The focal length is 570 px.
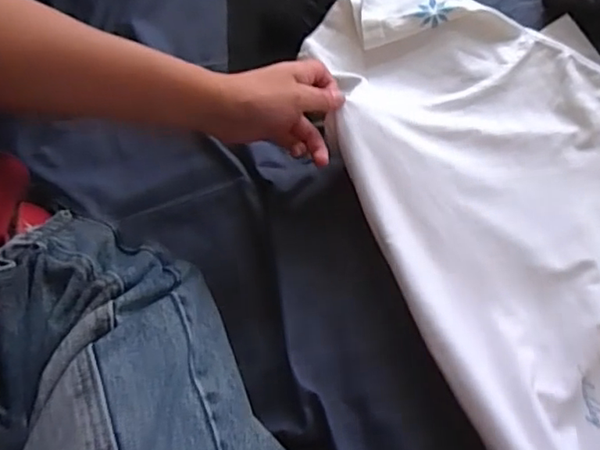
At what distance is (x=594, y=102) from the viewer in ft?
1.795

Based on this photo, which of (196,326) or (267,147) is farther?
(267,147)

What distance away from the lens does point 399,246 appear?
505mm

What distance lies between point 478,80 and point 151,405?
1.450 ft

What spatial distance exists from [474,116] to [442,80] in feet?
0.174

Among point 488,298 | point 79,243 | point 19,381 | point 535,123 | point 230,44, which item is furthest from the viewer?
point 230,44

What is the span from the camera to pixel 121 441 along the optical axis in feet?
1.120

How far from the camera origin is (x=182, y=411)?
36.3 cm

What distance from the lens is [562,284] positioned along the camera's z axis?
503 mm

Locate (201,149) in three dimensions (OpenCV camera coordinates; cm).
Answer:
(-9.8, -7.6, 60.5)

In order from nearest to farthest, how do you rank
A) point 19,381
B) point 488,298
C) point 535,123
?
1. point 19,381
2. point 488,298
3. point 535,123

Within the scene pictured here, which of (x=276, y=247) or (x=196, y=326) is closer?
(x=196, y=326)

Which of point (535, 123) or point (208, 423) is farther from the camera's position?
point (535, 123)

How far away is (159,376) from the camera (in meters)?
0.375

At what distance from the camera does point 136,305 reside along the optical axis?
1.349 feet

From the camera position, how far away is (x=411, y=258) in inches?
19.91

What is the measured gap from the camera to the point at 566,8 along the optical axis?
580 mm

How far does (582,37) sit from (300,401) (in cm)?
47.6

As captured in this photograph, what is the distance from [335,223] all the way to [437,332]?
160mm

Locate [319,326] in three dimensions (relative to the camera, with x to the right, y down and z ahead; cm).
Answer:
(2.0, 9.6, 53.7)

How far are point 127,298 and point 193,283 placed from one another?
0.250 ft

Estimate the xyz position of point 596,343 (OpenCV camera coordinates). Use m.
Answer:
(0.266, 0.106, 0.478)

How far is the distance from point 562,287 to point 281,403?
0.281 meters
